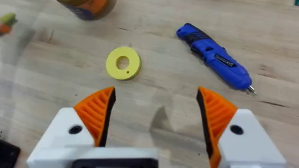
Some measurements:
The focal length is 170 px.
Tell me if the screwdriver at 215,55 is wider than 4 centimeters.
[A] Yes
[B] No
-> A
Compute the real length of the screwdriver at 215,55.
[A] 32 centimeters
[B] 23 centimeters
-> B
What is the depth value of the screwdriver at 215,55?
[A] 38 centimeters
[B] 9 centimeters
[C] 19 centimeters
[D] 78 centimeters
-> A
